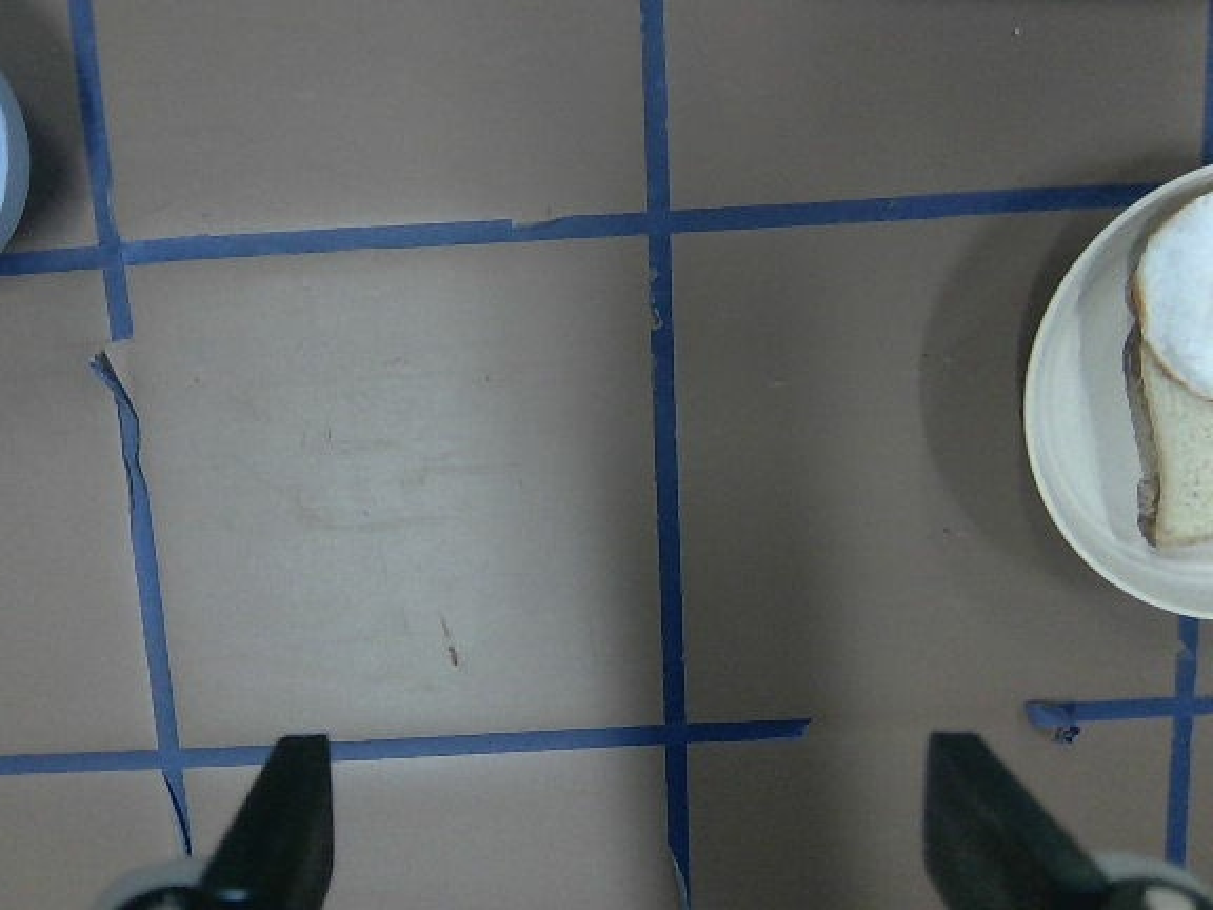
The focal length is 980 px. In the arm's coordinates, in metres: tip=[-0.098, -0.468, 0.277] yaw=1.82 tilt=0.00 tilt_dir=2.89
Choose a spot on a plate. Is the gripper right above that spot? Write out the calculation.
Plate: at (1079, 426)
Where the gripper would land: (575, 467)
Gap right in the image ≈ 0.223 m
Gap up in the image ≈ 0.014 m
Image right, in the arm's axes = (cos(yaw), sin(yaw)) = (cos(1.82), sin(1.82)) = (-0.247, 0.969)
Image up, in the arm's axes = (-sin(yaw), cos(yaw)) = (-0.969, -0.247)
Move = gap right · image right + gap up · image up = 0.223 · (-0.247, 0.969) + 0.014 · (-0.969, -0.247) = (-0.069, 0.213) m
Target = tip + move = (-0.098, -0.468) + (-0.069, 0.213) = (-0.167, -0.255) m
Distance to move = √((-0.069)² + 0.213²) = 0.224 m
Lined up (within 0.02 m)? 0.224 ≥ 0.02, so no
